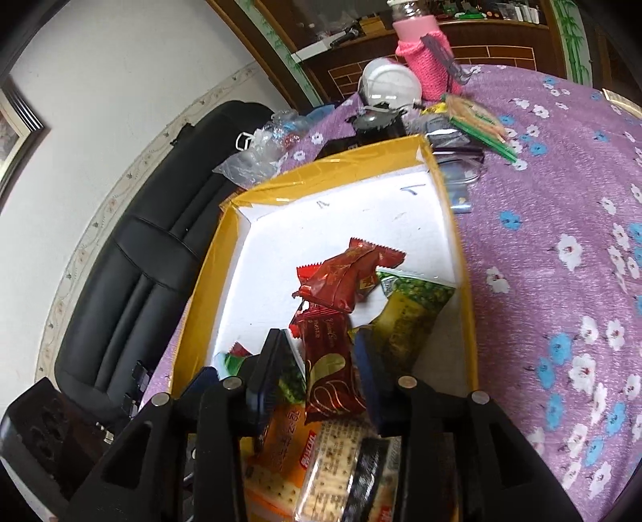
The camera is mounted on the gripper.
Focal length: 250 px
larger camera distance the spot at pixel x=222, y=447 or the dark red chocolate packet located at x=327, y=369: the dark red chocolate packet located at x=327, y=369
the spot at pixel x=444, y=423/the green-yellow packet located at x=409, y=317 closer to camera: the spot at pixel x=444, y=423
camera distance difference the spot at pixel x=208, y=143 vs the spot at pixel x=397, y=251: 798 millimeters
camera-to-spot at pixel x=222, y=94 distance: 1130 millimeters
